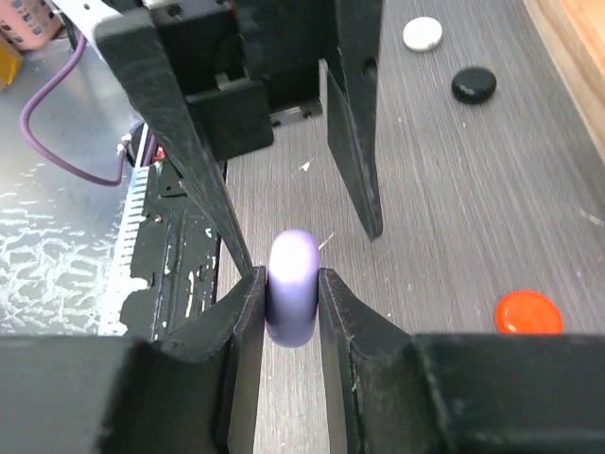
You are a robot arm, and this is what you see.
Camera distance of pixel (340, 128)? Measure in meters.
About 0.184 meters
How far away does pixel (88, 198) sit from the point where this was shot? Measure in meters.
About 0.481 meters
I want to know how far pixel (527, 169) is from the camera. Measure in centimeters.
About 38.3 centimeters
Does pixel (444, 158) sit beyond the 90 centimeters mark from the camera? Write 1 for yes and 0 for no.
0
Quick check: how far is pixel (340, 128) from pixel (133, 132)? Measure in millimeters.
About 431 millimeters
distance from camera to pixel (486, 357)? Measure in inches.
About 1.3 inches
